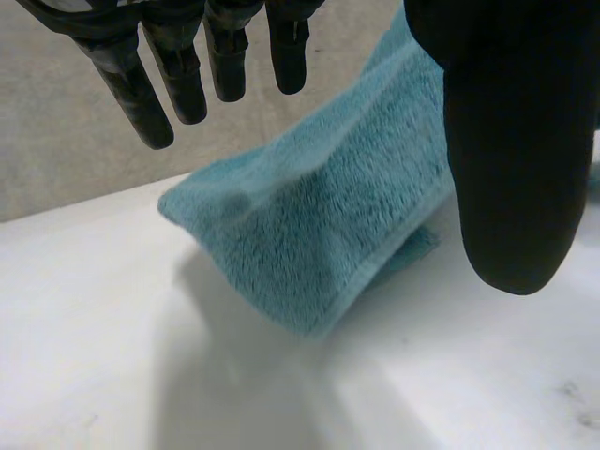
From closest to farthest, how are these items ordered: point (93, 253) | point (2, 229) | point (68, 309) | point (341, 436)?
point (341, 436), point (68, 309), point (93, 253), point (2, 229)

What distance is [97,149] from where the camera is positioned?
66.1 centimetres

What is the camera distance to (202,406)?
0.689ft

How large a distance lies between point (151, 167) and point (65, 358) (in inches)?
19.59

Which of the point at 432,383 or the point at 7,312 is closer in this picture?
the point at 432,383

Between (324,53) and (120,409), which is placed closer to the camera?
(120,409)

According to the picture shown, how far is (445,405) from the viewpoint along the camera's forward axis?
0.194 m

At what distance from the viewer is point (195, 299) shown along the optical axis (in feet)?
0.981

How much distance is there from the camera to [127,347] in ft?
0.866

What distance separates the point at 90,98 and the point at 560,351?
28.60 inches

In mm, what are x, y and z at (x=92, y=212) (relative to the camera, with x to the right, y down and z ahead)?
(-342, -26, 600)

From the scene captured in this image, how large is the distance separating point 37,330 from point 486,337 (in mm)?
347

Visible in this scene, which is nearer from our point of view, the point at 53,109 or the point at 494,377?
the point at 494,377

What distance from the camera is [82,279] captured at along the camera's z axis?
0.375 m

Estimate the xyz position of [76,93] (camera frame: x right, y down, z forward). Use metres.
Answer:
(-0.382, -0.230, 0.621)

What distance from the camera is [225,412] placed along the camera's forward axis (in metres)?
0.204

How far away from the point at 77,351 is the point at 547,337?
32.3 cm

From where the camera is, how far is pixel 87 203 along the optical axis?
65.9 cm

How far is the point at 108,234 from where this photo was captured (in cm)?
47.8

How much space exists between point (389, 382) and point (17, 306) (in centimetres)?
35.5

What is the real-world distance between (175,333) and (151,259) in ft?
0.436

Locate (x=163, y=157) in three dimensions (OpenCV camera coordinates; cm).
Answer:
(-26.2, -13.6, 70.1)

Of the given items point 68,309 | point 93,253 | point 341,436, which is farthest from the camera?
point 93,253
